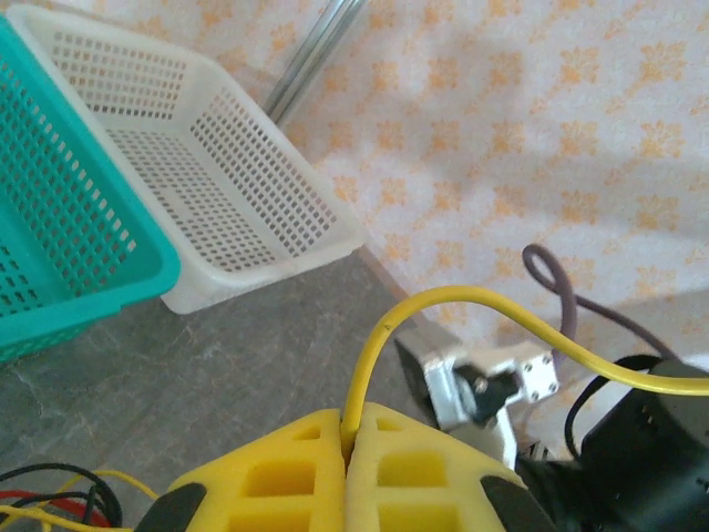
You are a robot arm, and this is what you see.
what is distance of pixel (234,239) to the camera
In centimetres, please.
53 cm from the camera.
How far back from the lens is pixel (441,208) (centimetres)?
Maybe 71 cm.
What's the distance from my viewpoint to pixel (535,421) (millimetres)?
694 mm or so.
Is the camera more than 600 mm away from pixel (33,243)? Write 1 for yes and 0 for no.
0
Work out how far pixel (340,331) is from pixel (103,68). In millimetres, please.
Around 413 mm, point to point.
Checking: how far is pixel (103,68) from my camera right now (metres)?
That's 0.49 m.
